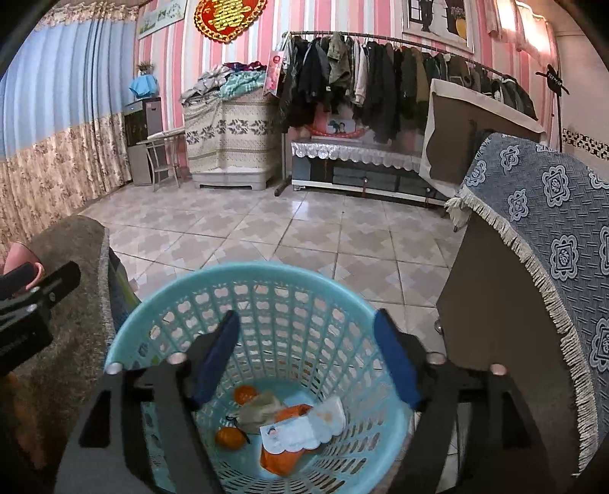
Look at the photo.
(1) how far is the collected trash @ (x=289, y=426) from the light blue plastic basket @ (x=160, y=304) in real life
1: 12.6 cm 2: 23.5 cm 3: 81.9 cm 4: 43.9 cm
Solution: 2: 23.5 cm
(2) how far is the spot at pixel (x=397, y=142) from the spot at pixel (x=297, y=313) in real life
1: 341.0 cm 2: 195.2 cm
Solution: 2: 195.2 cm
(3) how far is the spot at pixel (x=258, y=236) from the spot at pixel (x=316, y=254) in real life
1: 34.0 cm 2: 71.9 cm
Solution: 1: 34.0 cm
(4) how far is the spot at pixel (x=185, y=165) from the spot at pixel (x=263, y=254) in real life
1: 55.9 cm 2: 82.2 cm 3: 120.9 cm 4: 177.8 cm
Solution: 4: 177.8 cm
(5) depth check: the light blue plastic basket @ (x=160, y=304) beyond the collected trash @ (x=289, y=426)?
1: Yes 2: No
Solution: 2: No
